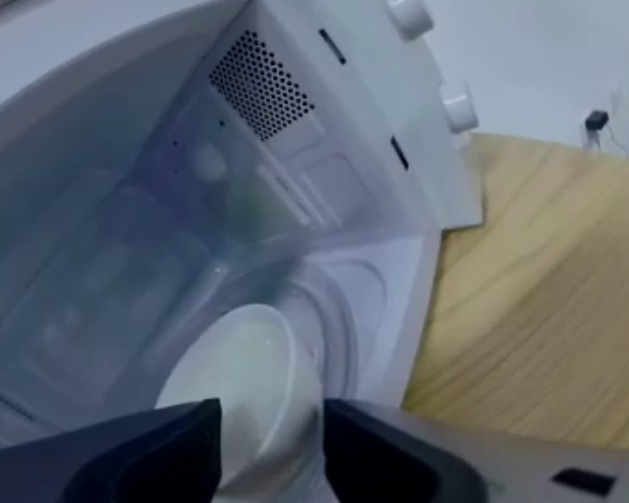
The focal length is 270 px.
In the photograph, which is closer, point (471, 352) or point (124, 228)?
point (471, 352)

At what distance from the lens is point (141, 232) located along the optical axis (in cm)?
28.1

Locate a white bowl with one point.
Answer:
(248, 381)

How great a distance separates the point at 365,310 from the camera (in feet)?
0.589

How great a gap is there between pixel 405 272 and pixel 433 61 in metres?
0.161

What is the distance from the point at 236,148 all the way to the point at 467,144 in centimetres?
18.5

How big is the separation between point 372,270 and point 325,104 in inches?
4.56

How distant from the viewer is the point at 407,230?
0.191m

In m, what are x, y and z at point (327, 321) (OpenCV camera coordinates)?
(0.009, 0.047, 0.181)

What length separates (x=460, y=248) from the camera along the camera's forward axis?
0.728 ft

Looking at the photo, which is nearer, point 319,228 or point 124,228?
point 319,228

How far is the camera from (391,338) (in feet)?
0.508

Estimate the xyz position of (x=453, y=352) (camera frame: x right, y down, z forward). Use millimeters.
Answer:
(93, 66, 170)

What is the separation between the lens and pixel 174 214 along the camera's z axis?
0.975 ft

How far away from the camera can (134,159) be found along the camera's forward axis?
0.787 ft

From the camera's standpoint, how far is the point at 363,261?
0.211 metres

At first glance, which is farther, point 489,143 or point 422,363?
point 489,143

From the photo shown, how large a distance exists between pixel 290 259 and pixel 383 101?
157mm
